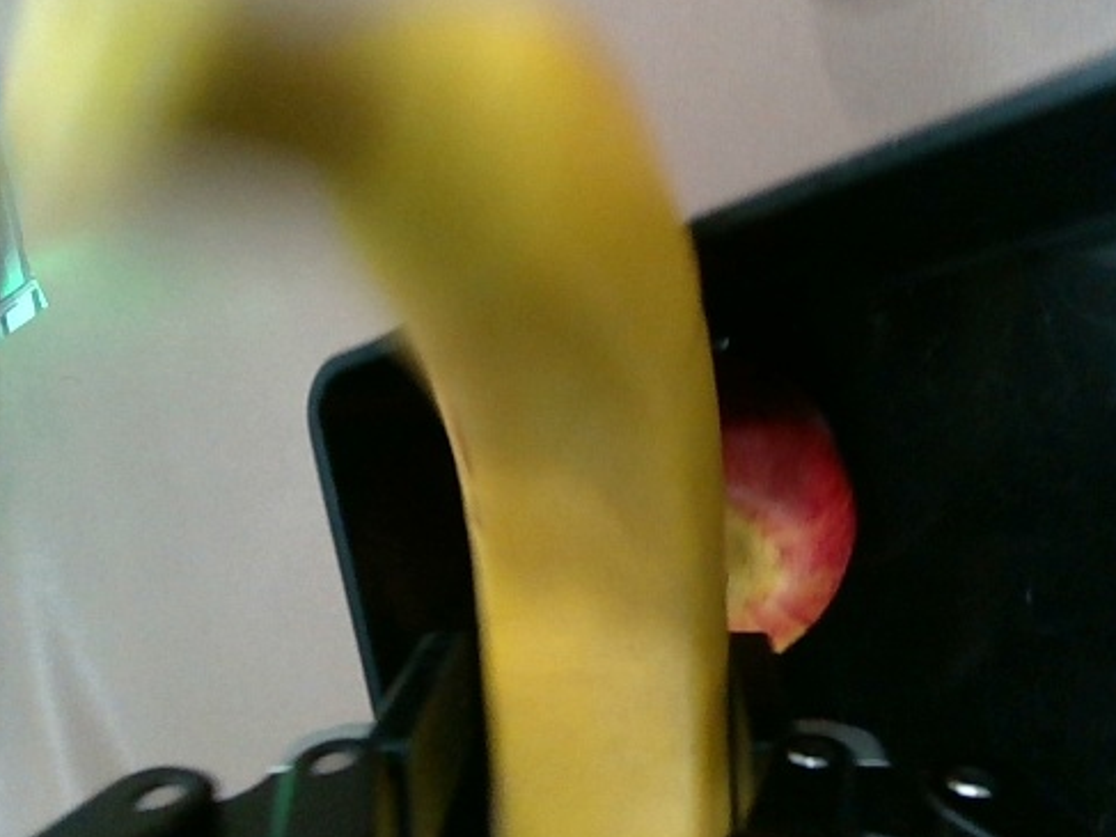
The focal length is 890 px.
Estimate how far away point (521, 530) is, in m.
0.127
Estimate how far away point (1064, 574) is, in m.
0.202
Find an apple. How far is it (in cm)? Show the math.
Position in the image: (787, 533)
Edges: (785, 383), (797, 640)
Apparent size = sqrt((797 - 785)^2 + (640 - 383)^2) = 257 px
Real size: about 5.7 cm
Distance from the camera = focal length * real size / apparent size = 890 * 5.7 / 257 = 19.7 cm
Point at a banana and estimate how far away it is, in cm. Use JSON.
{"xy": [567, 471], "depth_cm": 12.5}
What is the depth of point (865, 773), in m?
0.118
